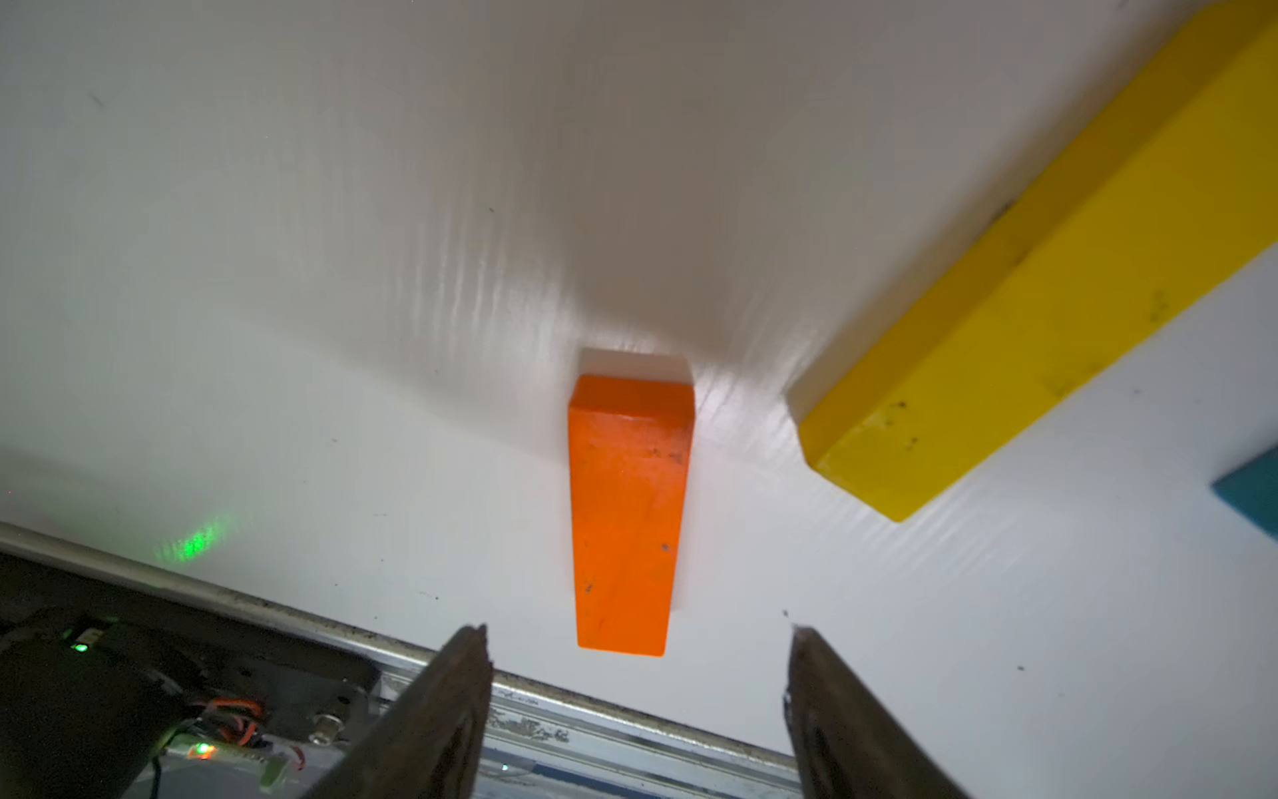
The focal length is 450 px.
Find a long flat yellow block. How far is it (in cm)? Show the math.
Pixel: (1037, 277)
Edges: (1002, 178), (1130, 349)
Span in pixels = √((1130 - 1002)² + (349 - 178)²) = 214 px
Real span ≈ 3.7 cm
Distance from the camera = focal length · real span / span in pixels = 450 · 3.7 / 214 = 7.8 cm
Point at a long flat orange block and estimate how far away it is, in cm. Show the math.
Pixel: (626, 511)
Edges: (570, 498), (684, 508)
Span in pixels = √((684 - 570)² + (508 - 498)²) = 114 px
Real span ≈ 2.8 cm
Distance from the camera = focal length · real span / span in pixels = 450 · 2.8 / 114 = 11.1 cm
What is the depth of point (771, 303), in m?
0.095
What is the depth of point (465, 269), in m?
0.099
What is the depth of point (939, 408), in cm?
8.9
